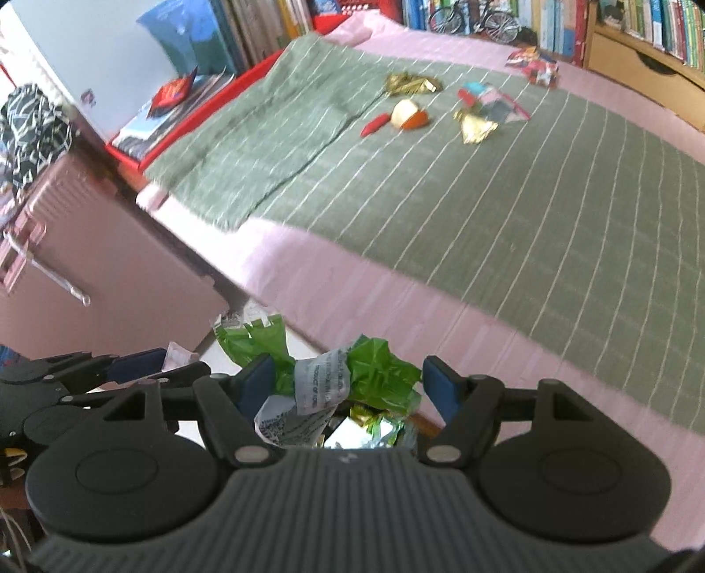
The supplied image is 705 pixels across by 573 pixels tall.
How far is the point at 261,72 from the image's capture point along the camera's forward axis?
1.501 feet

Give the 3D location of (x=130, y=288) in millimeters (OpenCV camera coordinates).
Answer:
(-559, 14, 699)

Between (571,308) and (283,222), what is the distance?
0.27m

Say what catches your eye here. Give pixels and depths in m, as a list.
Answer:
- crumpled green bag (378,375): 0.136 m

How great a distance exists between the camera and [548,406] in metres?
0.07

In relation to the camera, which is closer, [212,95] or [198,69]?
[212,95]

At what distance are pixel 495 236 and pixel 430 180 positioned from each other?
0.281 feet

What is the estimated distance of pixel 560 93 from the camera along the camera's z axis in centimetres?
32.8

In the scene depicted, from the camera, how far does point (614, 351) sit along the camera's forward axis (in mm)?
184

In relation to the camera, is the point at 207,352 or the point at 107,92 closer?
the point at 107,92

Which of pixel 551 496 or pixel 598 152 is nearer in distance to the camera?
pixel 551 496

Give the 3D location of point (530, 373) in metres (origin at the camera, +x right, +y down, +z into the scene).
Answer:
(0.126, 0.064, 0.200)

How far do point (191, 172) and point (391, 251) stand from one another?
309mm

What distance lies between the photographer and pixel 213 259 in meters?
0.32

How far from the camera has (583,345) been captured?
0.20 meters

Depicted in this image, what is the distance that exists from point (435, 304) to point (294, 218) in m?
0.16

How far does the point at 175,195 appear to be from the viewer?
39.0 centimetres

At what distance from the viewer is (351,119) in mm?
369
